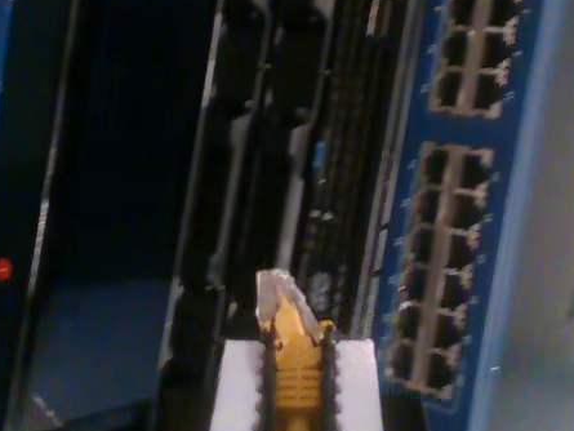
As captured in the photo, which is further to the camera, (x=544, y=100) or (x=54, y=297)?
(x=54, y=297)

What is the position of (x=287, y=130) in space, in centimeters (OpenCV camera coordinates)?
(0.0, -3.2, 29.5)

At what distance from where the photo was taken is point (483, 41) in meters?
0.268

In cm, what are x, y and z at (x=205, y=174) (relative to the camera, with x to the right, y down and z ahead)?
(-3.3, -1.6, 31.5)

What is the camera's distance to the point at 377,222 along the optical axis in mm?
282

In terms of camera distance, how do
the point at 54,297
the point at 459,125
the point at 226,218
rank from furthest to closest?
1. the point at 54,297
2. the point at 226,218
3. the point at 459,125

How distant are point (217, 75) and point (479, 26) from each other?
0.104 meters

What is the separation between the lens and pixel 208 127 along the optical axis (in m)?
0.314

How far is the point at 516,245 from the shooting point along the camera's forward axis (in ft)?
0.907

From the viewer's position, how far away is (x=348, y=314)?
11.25 inches

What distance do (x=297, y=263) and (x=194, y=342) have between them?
5.8 centimetres

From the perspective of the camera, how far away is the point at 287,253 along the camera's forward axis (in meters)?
0.296

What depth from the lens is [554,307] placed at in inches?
13.30

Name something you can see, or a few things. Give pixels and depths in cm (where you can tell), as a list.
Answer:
- cable (293, 380)
- blue switch (490, 141): 26.7 cm

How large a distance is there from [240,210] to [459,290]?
8.9 cm

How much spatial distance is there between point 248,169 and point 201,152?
24mm

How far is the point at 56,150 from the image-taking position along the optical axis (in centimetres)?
38.5

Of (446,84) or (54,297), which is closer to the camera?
(446,84)
